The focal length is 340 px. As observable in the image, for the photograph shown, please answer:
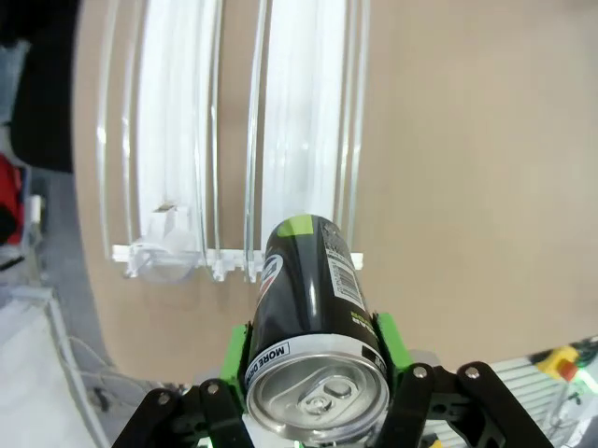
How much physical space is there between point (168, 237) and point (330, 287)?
0.179 meters

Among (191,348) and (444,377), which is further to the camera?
(191,348)

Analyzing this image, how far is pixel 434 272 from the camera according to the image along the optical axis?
343 millimetres

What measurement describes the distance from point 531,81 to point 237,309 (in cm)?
40.7

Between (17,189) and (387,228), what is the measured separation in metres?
1.353

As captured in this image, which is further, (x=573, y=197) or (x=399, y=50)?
(x=573, y=197)

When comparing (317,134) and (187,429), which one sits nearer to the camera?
(187,429)

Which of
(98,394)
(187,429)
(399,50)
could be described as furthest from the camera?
(98,394)

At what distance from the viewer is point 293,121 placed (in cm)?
28.3

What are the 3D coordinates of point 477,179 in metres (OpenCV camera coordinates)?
(0.178, -0.064, 0.316)

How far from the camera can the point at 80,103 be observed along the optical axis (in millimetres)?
261

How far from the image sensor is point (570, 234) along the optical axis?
0.347 m

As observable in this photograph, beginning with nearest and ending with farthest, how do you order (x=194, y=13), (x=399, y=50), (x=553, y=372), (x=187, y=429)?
1. (x=187, y=429)
2. (x=194, y=13)
3. (x=399, y=50)
4. (x=553, y=372)

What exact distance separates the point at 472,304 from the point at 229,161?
309mm

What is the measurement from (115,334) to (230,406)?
319 millimetres

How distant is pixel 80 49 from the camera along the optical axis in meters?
0.244

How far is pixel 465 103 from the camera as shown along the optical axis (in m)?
0.292

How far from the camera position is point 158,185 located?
0.949ft

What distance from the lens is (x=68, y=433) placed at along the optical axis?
3.986 feet

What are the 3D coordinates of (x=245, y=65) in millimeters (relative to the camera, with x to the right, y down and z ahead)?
(-53, -154, 266)

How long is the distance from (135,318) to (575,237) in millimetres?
553

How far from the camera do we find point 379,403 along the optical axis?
112 mm

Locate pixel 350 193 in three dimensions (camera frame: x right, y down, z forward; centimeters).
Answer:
(4.2, -4.5, 31.1)
